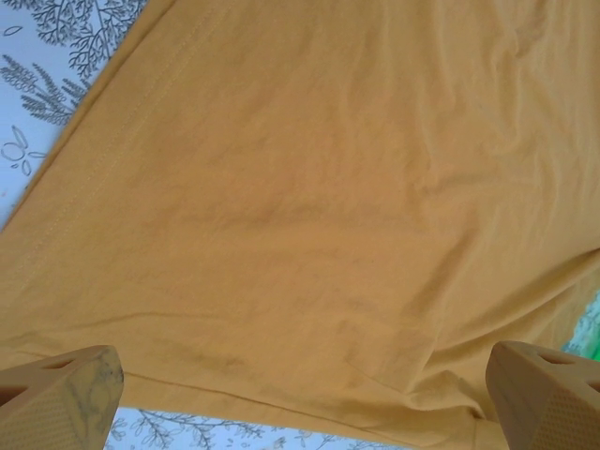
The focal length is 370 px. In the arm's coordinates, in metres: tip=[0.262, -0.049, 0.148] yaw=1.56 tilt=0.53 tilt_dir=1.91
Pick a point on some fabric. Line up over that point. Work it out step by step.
Fabric: at (349, 187)
Spot straight below the gripper: (186, 230)
Offset right in the image ≈ 0.115 m
Offset up in the image ≈ 0.014 m
Image right, in the arm's axes = (cos(yaw), sin(yaw)) = (cos(1.56), sin(1.56)) = (0.011, 1.000)
Image up, in the arm's axes = (-sin(yaw), cos(yaw)) = (-1.000, 0.011)
Move = offset right × image right + offset up × image up = 0.115 × (0.011, 1.000) + 0.014 × (-1.000, 0.011) = (-0.013, 0.115) m
Target = tip + move = (0.262, -0.049) + (-0.013, 0.115) = (0.249, 0.066) m
Distance to move = √((-0.013)² + 0.115²) = 0.116 m
Lined up before the move (within 0.02 m)? 0.116 ≥ 0.02, so no
